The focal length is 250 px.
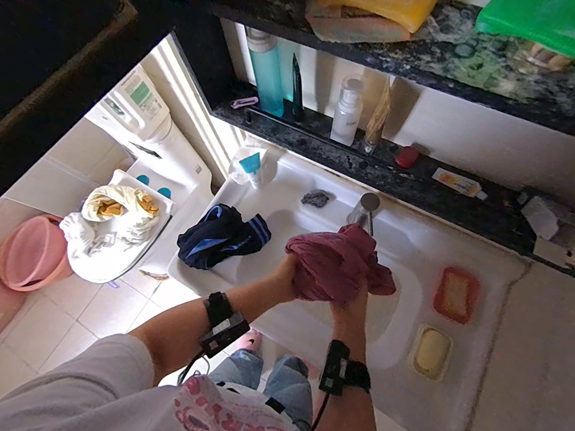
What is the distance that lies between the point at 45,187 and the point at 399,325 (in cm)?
199.2

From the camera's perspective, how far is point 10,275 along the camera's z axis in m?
1.441

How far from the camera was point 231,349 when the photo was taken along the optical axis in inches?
48.99

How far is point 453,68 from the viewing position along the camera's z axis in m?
0.237

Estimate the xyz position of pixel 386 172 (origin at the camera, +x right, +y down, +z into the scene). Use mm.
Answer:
(185, -80, 462)

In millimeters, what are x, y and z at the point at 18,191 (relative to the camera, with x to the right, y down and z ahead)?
(-1586, -141, 1465)

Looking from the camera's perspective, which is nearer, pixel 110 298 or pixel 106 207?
pixel 106 207

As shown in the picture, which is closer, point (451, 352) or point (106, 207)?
point (451, 352)

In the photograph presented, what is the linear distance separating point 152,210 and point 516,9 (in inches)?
46.16

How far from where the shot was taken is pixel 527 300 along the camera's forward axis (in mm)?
574

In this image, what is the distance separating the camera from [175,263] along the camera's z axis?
692mm

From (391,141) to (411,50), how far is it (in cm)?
23.6

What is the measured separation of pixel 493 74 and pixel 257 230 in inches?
24.94

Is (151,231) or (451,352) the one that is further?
(151,231)

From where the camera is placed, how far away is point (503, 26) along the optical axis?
0.683 feet

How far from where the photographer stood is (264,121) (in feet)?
1.654

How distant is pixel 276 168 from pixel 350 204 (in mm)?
252

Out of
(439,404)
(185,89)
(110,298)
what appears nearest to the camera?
(439,404)

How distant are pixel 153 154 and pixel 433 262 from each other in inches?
39.43

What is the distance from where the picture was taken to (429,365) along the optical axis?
615mm

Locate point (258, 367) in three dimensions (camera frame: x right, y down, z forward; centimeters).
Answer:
(-13.8, 71.7, 116.8)

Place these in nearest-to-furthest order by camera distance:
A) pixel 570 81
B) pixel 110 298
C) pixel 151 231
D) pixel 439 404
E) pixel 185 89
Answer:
1. pixel 570 81
2. pixel 439 404
3. pixel 185 89
4. pixel 151 231
5. pixel 110 298

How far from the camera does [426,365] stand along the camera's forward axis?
2.022ft
